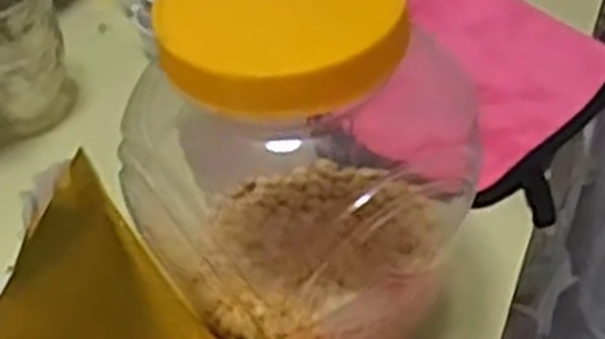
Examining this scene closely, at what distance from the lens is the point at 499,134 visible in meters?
0.562

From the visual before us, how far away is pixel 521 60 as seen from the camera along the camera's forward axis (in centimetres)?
60.8

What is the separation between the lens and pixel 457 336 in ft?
1.617

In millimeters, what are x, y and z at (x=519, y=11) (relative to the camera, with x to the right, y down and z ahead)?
(136, -99, 638)

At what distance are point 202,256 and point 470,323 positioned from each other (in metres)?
0.138

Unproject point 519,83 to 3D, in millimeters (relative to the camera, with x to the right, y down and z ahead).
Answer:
(127, -50, 599)

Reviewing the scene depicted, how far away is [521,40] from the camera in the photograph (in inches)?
24.34

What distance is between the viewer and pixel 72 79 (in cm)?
67.7

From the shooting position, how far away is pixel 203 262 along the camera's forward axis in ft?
1.518

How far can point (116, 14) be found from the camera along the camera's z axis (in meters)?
0.703

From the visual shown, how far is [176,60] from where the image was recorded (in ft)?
1.205

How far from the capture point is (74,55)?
708mm

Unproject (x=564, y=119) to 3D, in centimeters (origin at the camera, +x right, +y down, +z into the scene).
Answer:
(14.4, -2.8, 56.3)

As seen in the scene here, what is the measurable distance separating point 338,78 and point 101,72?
333 mm

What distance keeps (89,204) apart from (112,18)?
0.213 meters
